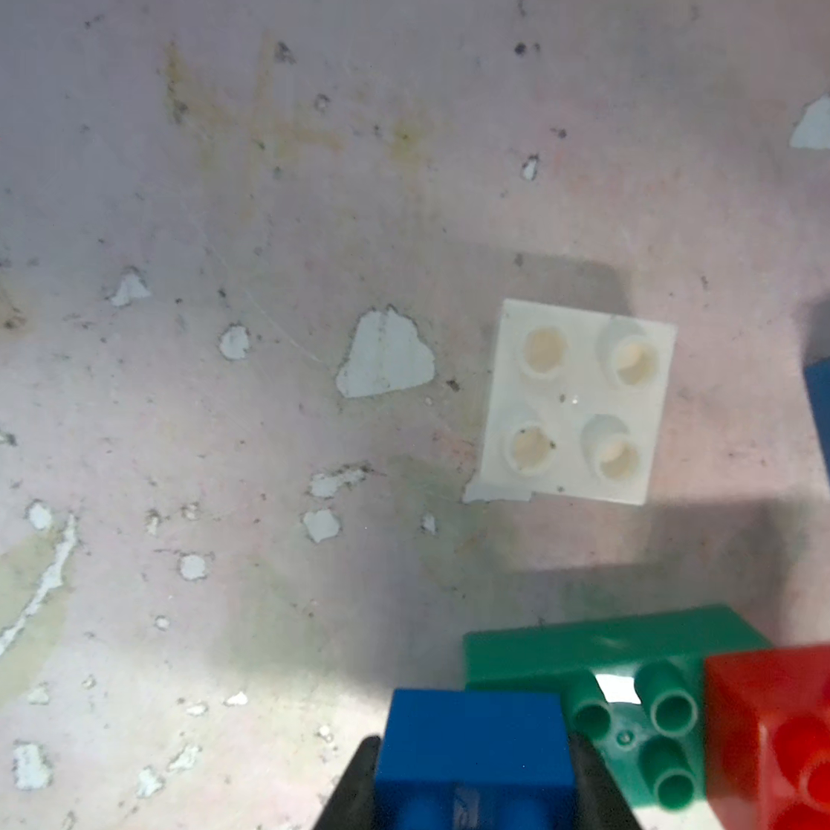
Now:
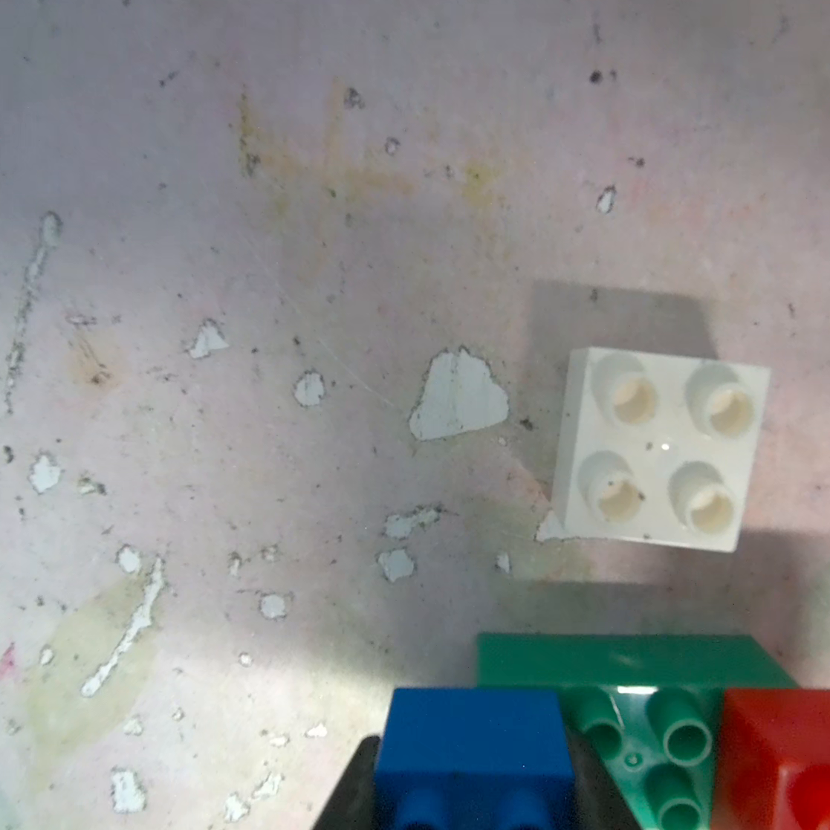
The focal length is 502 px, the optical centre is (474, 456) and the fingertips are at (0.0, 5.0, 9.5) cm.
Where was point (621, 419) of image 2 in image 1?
[534, 369]
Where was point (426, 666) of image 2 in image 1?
[351, 631]
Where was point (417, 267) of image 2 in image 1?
[346, 223]
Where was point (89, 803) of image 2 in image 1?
out of view
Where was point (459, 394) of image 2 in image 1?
[386, 352]
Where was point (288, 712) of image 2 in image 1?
[207, 679]
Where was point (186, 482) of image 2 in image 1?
[103, 435]
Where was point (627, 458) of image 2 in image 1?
[539, 408]
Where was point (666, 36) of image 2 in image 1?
[587, 14]
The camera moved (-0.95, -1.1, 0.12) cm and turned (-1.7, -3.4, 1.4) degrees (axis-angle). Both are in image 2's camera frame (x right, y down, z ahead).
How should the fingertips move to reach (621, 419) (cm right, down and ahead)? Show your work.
Same point in image 1: (534, 369)
Lens distortion: small
Without the rotation = (534, 369) rotated by (1.7, 3.4, -1.4) degrees = (563, 351)
Parallax in y = 351 - 419 = -68 px
Pixels from centre = 351 - 456 = -105 px
Depth = (focal length * move down - pixels from centre * move ahead) / parallax = (502 * (-1.1) - (-105) * 0.12) / (-68) = (-552.2 - (-12.6)) / (-68) = -539.6 / (-68) = 7.9 cm
Right of the camera = (x - centre x) * depth / focal length = (621 - 474) * 7.9 / 502 = 2.3 cm
Down from the camera = (y - centre y) * depth / focal length = (419 - 456) * 7.9 / 502 = -0.6 cm
Offset = (right, down, depth) - fingertips = (2.3, -0.6, 7.9) - (0.0, 5.0, 9.5) = (2.3, -5.6, -1.6) cm
Would the fingertips close on that exact spot? no
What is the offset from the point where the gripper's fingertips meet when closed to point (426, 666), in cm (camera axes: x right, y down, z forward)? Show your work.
Same point in image 1: (351, 631)
Lens distortion: small
Without the rotation = (351, 631) rotated by (1.7, 3.4, -1.4) degrees = (387, 615)
Parallax in y = 615 - 666 = -51 px
Pixels from centre = 615 - 456 = 159 px
Depth = (focal length * move down - pixels from centre * move ahead) / parallax = (502 * (-1.1) - 159 * 0.12) / (-51) = (-552.2 - 19.08) / (-51) = -571.28 / (-51) = 11.2 cm
Right of the camera: about -1.1 cm
Down from the camera: about 4.4 cm
Offset = (right, down, depth) - fingertips = (-1.1, 4.4, 11.2) - (0.0, 5.0, 9.5) = (-1.1, -0.6, 1.7) cm
Would the fingertips close on that exact spot? no
